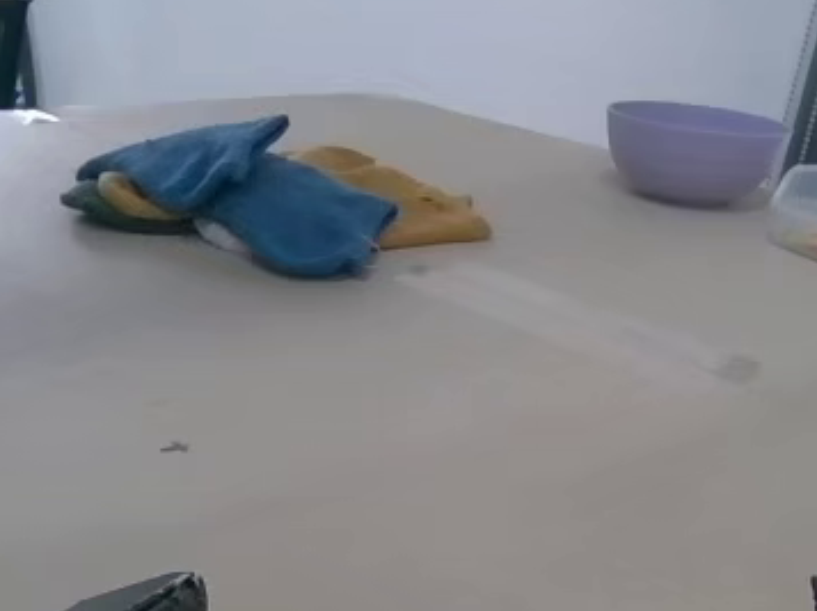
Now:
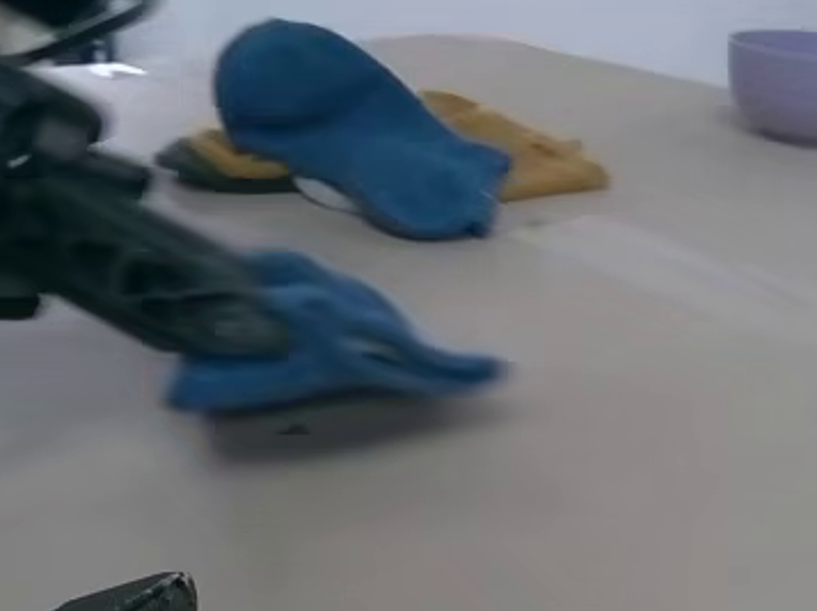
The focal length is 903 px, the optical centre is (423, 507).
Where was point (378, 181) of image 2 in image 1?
[272, 227]
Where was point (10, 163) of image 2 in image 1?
moved
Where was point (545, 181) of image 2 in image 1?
[432, 232]
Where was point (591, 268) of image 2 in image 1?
[467, 310]
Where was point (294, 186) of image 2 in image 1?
[192, 228]
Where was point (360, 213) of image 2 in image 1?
[247, 254]
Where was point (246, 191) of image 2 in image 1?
[144, 231]
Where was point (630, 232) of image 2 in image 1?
[507, 278]
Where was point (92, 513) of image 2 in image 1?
out of view
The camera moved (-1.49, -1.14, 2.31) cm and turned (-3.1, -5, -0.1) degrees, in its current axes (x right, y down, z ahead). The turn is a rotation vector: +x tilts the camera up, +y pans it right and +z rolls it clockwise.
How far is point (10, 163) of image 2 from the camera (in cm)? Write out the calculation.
In image 1: it moved, so can't triangulate
Estimated depth: about 20.5 cm
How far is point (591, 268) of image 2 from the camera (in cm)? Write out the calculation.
In image 1: (467, 310)
Lens distortion: small
With the camera's turn undone = (467, 310) rotated by (3.1, 5, 0.1) degrees = (548, 256)
Disparity in x = 548 - 591 = -43 px
Pixels from centre = 548 - 423 = 125 px
Depth = (focal length * move right - pixels from centre * move ahead) / disparity = (903 * (-1.49) - 125 * 2.31) / (-43) = (-1345.47 - 288.75) / (-43) = -1634.22 / (-43) = 38.0 cm
